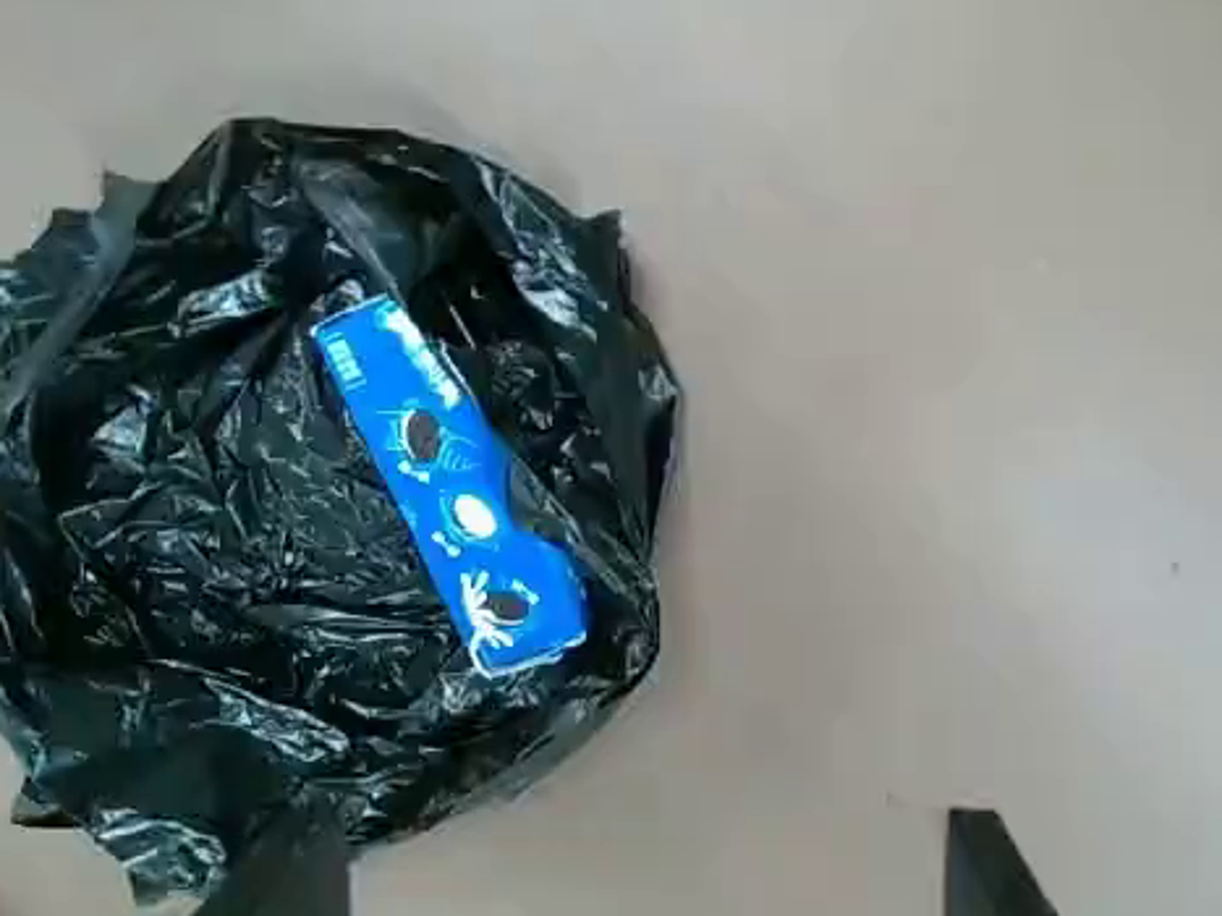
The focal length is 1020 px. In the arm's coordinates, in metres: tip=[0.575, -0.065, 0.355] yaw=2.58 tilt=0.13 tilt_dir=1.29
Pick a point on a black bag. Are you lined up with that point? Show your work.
Black bag: pixel (192, 616)
Where the gripper would land: (675, 425)
Offset right in the image: about -0.250 m
Offset up in the image: about -0.099 m
Image right, in the arm's axes = (cos(yaw), sin(yaw)) = (cos(2.58), sin(2.58)) = (-0.846, 0.533)
Image up, in the arm's axes = (-sin(yaw), cos(yaw)) = (-0.533, -0.846)
Move = offset right * image right + offset up * image up = -0.250 * (-0.846, 0.533) + (-0.099) * (-0.533, -0.846) = (0.264, -0.049) m
Target = tip + move = (0.575, -0.065) + (0.264, -0.049) = (0.839, -0.114) m
Distance to move = sqrt(0.264^2 + (-0.049)^2) = 0.269 m
Lined up (within 0.02 m)? 0.269 >= 0.02, so no
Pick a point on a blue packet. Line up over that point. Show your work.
Blue packet: pixel (506, 582)
Where the gripper would land: (675, 425)
Offset right in the image: about -0.077 m
Offset up in the image: about -0.062 m
Image right, in the arm's axes = (cos(yaw), sin(yaw)) = (cos(2.58), sin(2.58)) = (-0.846, 0.533)
Image up, in the arm's axes = (-sin(yaw), cos(yaw)) = (-0.533, -0.846)
Move = offset right * image right + offset up * image up = -0.077 * (-0.846, 0.533) + (-0.062) * (-0.533, -0.846) = (0.098, 0.011) m
Target = tip + move = (0.575, -0.065) + (0.098, 0.011) = (0.673, -0.054) m
Distance to move = sqrt(0.098^2 + 0.011^2) = 0.099 m
Lined up before the move (within 0.02 m)? 0.099 >= 0.02, so no
